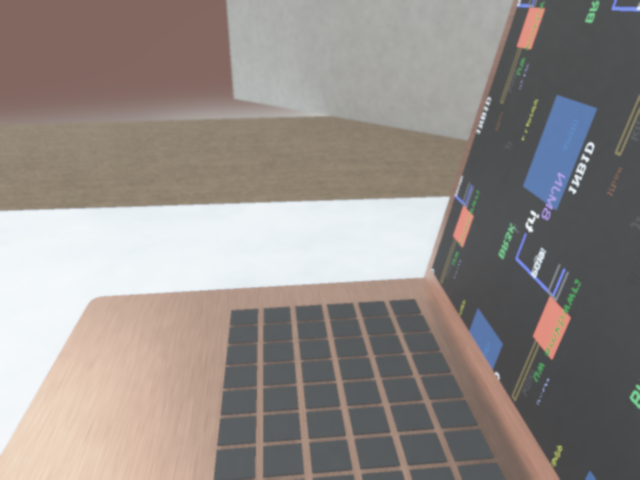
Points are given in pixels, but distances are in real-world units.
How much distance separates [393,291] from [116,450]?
0.613ft

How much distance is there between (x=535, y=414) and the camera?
0.747 ft

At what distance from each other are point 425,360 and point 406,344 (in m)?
0.018

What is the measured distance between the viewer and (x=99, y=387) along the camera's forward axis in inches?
10.80

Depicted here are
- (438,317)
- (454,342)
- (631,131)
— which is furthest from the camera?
(438,317)

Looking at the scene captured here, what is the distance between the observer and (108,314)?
33.8 centimetres

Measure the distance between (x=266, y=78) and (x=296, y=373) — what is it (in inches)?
182.57

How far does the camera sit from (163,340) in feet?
1.021

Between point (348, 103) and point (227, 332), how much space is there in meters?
3.938

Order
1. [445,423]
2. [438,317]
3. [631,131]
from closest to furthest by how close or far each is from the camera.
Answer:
[631,131] → [445,423] → [438,317]

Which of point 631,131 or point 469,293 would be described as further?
point 469,293

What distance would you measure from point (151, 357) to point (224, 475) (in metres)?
0.096

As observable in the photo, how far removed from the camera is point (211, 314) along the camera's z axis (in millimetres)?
336

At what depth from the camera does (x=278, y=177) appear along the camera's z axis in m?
2.838

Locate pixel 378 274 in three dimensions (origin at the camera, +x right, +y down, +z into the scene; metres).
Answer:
(0.042, 0.025, 0.408)

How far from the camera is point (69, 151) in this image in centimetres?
340.6

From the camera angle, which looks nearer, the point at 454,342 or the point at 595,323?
the point at 595,323

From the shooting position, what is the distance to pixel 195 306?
34.5cm

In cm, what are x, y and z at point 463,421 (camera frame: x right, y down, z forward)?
(6.2, 7.9, 24.7)

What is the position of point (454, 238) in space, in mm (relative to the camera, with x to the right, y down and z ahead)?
(80, -1, 337)

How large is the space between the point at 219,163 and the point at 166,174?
309mm

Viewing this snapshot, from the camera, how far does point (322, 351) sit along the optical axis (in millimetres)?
297
